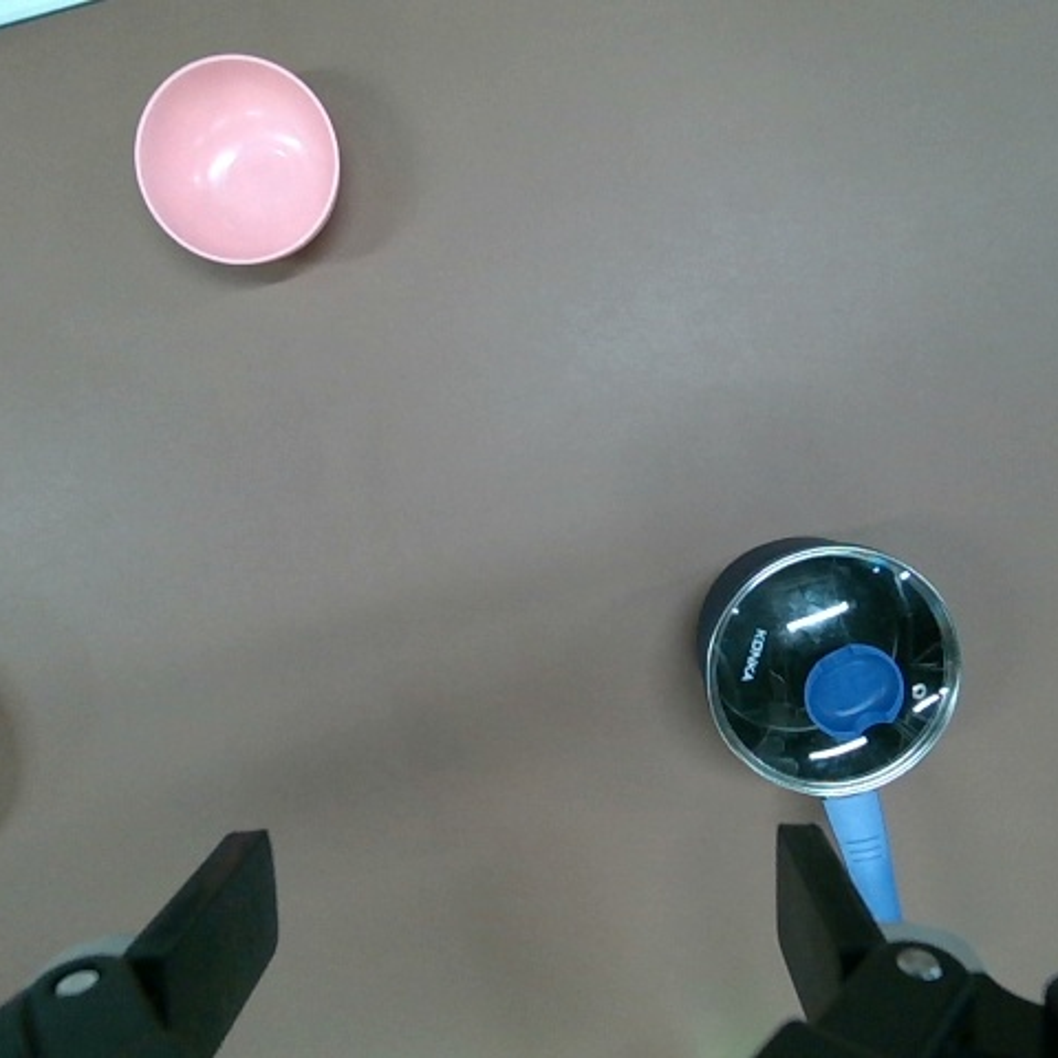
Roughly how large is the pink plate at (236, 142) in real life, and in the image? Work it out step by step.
Physical size ≈ 13.3 cm
Edge pixels: (236, 56), (236, 263)
Size in pixels = 263 - 56 = 207 px
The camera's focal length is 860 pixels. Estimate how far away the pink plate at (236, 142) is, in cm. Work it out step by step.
Depth = focal length * physical size / size in pixels = 860 * 13.3 / 207 = 55.3 cm
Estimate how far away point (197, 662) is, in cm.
66.0
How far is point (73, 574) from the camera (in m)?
0.654
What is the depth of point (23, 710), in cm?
66.5
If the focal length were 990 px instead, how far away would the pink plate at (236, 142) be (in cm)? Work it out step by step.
Depth = focal length * physical size / size in pixels = 990 * 13.3 / 207 = 63.6 cm
